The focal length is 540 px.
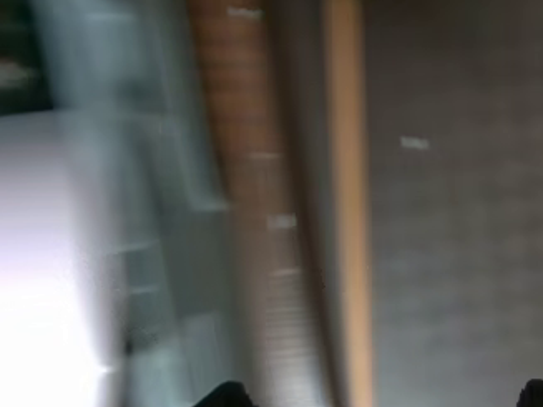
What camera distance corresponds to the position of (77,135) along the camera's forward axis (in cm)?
15.6

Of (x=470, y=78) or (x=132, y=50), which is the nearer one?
(x=132, y=50)

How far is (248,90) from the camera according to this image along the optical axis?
0.250m

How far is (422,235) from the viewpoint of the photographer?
0.811 feet

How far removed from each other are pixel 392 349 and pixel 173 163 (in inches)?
5.33

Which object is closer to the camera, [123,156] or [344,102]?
[123,156]

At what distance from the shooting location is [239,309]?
0.839ft

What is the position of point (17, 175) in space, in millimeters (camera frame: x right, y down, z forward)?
(-64, -7, 153)

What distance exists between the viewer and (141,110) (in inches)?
7.61

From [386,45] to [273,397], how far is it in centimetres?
17.4

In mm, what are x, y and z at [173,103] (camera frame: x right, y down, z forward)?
(-34, -36, 207)

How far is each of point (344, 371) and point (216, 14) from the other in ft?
0.572

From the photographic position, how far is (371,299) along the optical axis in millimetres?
253

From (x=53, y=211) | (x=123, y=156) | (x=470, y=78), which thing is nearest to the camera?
(x=53, y=211)

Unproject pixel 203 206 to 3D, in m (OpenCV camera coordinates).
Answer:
(-0.026, 0.002, 0.225)

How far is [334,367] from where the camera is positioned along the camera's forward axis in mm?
257

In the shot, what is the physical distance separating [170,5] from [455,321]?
190mm

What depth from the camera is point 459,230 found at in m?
0.245

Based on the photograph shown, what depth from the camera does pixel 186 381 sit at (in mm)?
199

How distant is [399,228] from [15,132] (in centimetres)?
15.8

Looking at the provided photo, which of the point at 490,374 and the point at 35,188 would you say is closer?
the point at 35,188

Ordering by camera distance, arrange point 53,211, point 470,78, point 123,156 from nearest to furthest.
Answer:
1. point 53,211
2. point 123,156
3. point 470,78
